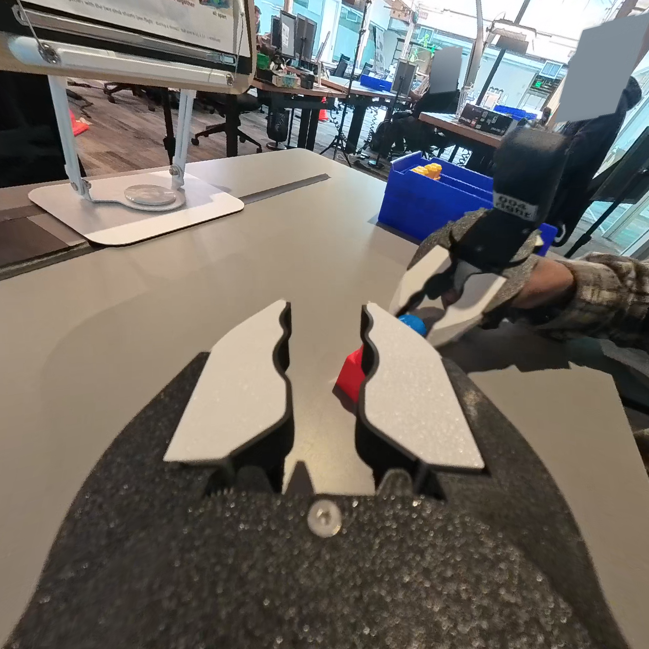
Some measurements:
distance camera to the spot at pixel 643,277 - 29.2 cm
the spot at pixel 417,41 distance from viewpoint - 488.4 cm
Euclidean the spot at pixel 643,277–the spot at pixel 502,455 - 38.3 cm
the spot at pixel 29,167 → the spot at pixel 198,141 length - 242.2 cm
front-most of the spot at pixel 198,141, the spot at pixel 29,167 - the spot at pixel 29,167
the spot at pixel 502,455 depth - 6.4 cm
